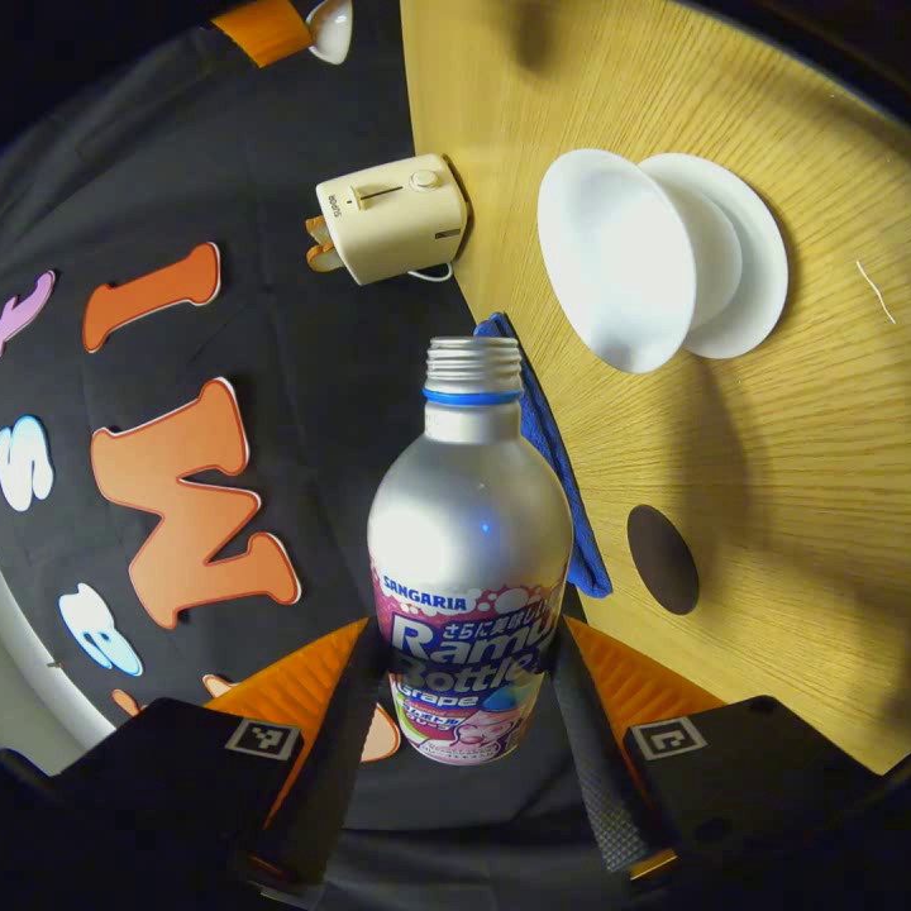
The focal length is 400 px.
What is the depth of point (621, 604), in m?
0.385
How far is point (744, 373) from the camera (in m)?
0.131
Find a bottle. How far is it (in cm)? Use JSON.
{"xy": [467, 514], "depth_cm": 9.5}
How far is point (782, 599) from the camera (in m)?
0.136
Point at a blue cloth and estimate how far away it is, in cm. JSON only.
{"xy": [586, 573], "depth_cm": 42.6}
